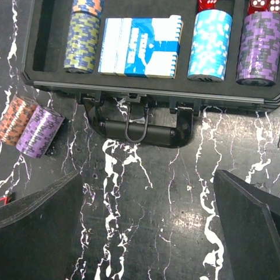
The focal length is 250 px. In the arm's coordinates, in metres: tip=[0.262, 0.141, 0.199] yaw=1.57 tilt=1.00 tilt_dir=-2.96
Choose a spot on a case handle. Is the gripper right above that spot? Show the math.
Case handle: at (137, 125)
Spot straight below the gripper: (189, 171)
Offset right in the picture ≈ -0.060 m
Offset up in the picture ≈ 0.058 m
Picture right, in the arm's axes = (cos(yaw), sin(yaw)) = (cos(1.57), sin(1.57)) = (0.001, 1.000)
Picture up, in the arm's axes = (-sin(yaw), cos(yaw)) = (-1.000, 0.001)
Move = offset right × picture right + offset up × picture up = -0.060 × (0.001, 1.000) + 0.058 × (-1.000, 0.001) = (-0.058, -0.060) m
New position = tip + move = (0.262, 0.141) + (-0.058, -0.060) = (0.204, 0.081) m
Length of the move = √((-0.058)² + (-0.060)²) = 0.083 m
Lined up (within 0.02 m)? 0.083 ≥ 0.02, so no
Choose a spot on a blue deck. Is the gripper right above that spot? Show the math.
Blue deck: at (139, 47)
Spot straight below the gripper: (189, 171)
Offset right in the picture ≈ -0.043 m
Offset up in the picture ≈ 0.139 m
Picture right, in the arm's axes = (cos(yaw), sin(yaw)) = (cos(1.57), sin(1.57)) = (0.001, 1.000)
Picture up, in the arm's axes = (-sin(yaw), cos(yaw)) = (-1.000, 0.001)
Move = offset right × picture right + offset up × picture up = -0.043 × (0.001, 1.000) + 0.139 × (-1.000, 0.001) = (-0.139, -0.043) m
New position = tip + move = (0.262, 0.141) + (-0.139, -0.043) = (0.123, 0.098) m
Length of the move = √((-0.139)² + (-0.043)²) = 0.145 m
Lined up (within 0.02 m)? 0.145 ≥ 0.02, so no
